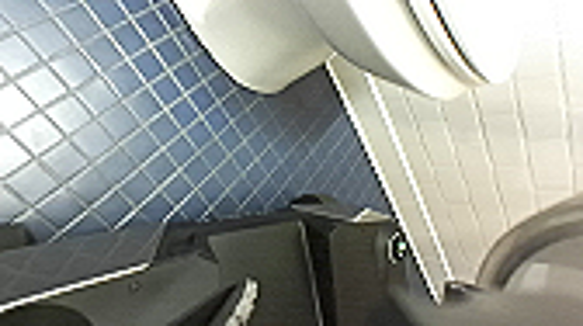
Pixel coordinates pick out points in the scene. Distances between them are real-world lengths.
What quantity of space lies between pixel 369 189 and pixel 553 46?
57.1cm

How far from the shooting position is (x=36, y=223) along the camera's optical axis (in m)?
0.454

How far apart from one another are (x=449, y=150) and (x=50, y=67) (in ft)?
2.870

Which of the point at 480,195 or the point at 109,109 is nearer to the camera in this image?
the point at 109,109

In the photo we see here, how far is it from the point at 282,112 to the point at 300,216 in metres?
0.298

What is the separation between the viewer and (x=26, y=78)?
450 mm

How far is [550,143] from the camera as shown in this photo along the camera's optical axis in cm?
67.3

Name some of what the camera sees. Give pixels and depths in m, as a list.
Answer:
- toilet (262,43): 0.559 m

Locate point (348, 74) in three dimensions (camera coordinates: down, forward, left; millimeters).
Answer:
(-271, 865, -171)

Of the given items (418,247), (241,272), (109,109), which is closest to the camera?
(241,272)

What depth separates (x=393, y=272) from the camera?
593mm

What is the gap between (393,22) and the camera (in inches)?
13.13

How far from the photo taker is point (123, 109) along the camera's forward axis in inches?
20.97

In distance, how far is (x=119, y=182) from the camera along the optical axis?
1.731 ft

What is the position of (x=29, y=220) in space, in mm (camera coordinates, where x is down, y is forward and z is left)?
(71, 450, 376)

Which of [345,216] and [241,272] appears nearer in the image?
[241,272]

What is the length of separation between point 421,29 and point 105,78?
0.483 m

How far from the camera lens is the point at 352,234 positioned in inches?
21.80
